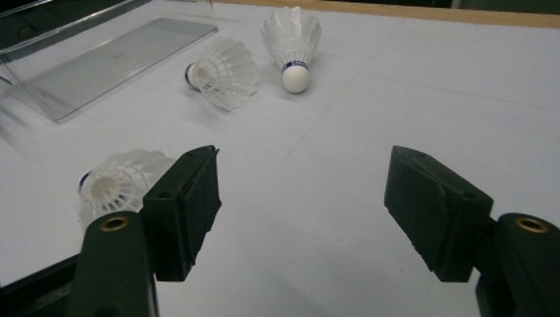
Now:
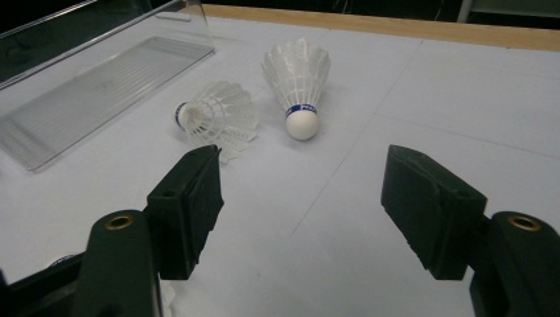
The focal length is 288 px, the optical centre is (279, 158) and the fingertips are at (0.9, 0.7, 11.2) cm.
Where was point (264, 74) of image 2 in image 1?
[264, 40]
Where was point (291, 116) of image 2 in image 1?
[286, 72]
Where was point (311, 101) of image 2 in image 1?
[303, 59]
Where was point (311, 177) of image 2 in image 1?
[302, 119]
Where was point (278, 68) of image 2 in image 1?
[275, 31]
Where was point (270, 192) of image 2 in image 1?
[267, 130]
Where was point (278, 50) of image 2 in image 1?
[276, 17]
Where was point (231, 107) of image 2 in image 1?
[234, 66]
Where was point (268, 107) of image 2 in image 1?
[267, 70]
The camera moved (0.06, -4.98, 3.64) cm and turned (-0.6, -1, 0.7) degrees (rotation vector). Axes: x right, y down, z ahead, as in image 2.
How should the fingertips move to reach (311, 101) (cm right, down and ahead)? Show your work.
Match in image 1: (303, 59)
Lens distortion: small
With the camera's turn undone = (303, 59) rotated by (0.6, 1, -0.7) degrees = (307, 55)
Disparity in y = 55 - 101 = -46 px
Pixels from centre = 55 - 158 = -103 px
Depth = (focal length * move down - pixels from centre * move ahead) / disparity = (288 * (-4.98) - (-103) * 3.64) / (-46) = (-1434.24 - (-374.92)) / (-46) = -1059.32 / (-46) = 23.0 cm
Right of the camera = (x - centre x) * depth / focal length = (311 - 279) * 23.0 / 288 = 2.6 cm
Down from the camera = (y - centre y) * depth / focal length = (101 - 158) * 23.0 / 288 = -4.6 cm
From the fingertips = (right, down, depth) - fingertips = (2.6, -4.6, 23.0) - (0.9, 0.7, 11.2) = (1.7, -5.3, 11.8) cm
Between the fingers? no
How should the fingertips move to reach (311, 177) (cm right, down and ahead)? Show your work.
Match in image 1: (302, 119)
Lens distortion: small
With the camera's turn undone = (302, 119) rotated by (0.6, 1, -0.7) degrees = (307, 116)
Disparity in y = 116 - 177 = -61 px
Pixels from centre = 116 - 158 = -42 px
Depth = (focal length * move down - pixels from centre * move ahead) / disparity = (288 * (-4.98) - (-42) * 3.64) / (-61) = (-1434.24 - (-152.88)) / (-61) = -1281.36 / (-61) = 21.0 cm
Right of the camera = (x - centre x) * depth / focal length = (311 - 279) * 21.0 / 288 = 2.3 cm
Down from the camera = (y - centre y) * depth / focal length = (177 - 158) * 21.0 / 288 = 1.4 cm
From the fingertips = (right, down, depth) - fingertips = (2.3, 1.4, 21.0) - (0.9, 0.7, 11.2) = (1.4, 0.7, 9.8) cm
Between the fingers? no
